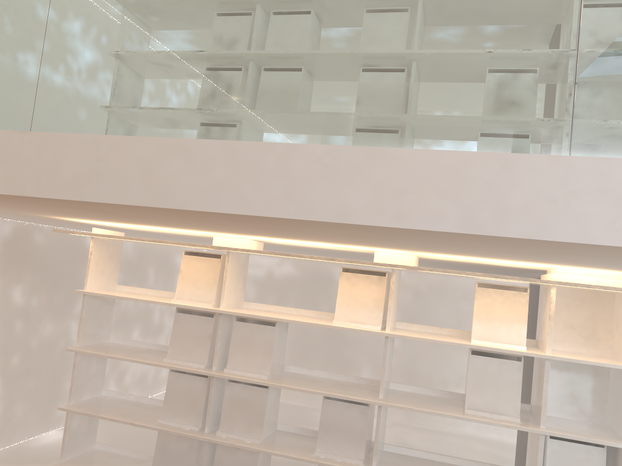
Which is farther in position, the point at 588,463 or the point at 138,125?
the point at 588,463

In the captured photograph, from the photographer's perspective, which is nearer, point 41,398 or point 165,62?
point 165,62

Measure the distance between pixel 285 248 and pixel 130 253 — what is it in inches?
105

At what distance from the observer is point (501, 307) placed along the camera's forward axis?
258cm

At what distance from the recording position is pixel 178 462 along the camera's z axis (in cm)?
293

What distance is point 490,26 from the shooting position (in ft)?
5.15

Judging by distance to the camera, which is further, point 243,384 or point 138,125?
point 243,384

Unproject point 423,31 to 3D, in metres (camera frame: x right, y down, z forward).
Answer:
(0.34, -0.61, 1.62)

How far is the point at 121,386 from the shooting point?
19.1 feet

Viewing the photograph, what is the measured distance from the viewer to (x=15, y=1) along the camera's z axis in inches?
80.5

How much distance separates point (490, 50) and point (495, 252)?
0.73 metres

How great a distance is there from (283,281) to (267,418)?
4288 millimetres

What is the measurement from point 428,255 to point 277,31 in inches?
52.9

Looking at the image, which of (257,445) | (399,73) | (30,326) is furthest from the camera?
(30,326)

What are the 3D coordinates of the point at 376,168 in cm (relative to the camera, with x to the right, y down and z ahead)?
(18, -18, 150)

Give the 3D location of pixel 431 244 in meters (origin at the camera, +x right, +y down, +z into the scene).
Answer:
(0.43, 0.04, 1.92)

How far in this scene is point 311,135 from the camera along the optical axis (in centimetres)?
168

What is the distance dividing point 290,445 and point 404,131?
1.89 metres

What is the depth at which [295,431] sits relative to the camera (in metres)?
3.03

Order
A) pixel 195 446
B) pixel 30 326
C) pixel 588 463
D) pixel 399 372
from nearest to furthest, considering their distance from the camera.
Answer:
pixel 588 463, pixel 195 446, pixel 30 326, pixel 399 372

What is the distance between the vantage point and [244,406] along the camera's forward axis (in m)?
2.86

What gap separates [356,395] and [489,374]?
0.65m

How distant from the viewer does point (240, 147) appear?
1619mm
